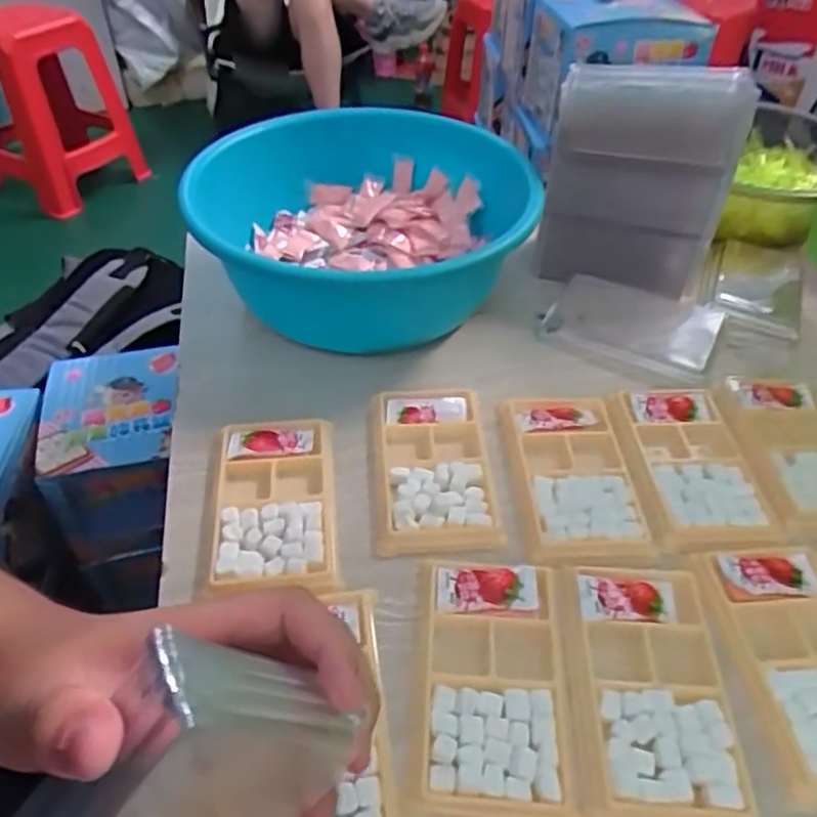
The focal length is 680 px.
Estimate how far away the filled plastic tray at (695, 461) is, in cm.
46.5
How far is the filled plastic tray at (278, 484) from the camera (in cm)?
43.5
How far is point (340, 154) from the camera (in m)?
0.524
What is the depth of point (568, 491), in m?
0.449
